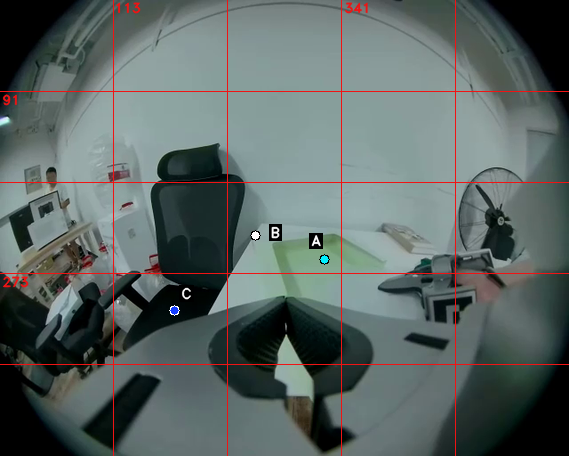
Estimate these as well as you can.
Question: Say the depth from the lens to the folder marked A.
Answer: 410 millimeters

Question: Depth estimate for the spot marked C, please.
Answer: 484 millimeters

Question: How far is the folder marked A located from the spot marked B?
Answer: 307 millimeters

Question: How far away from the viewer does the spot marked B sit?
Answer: 569 millimeters

